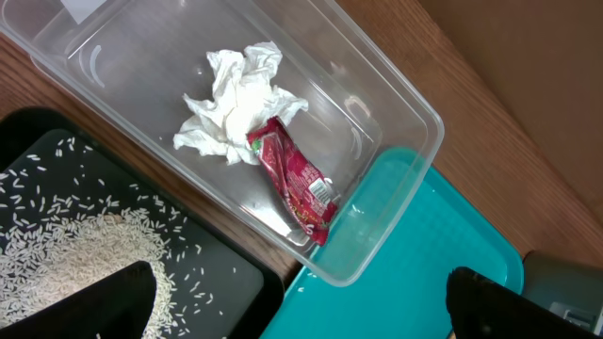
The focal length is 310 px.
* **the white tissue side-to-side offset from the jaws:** left 5 cm
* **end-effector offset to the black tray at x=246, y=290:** left 6 cm, then down 18 cm, then forward 16 cm
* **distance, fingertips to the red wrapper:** 22 cm
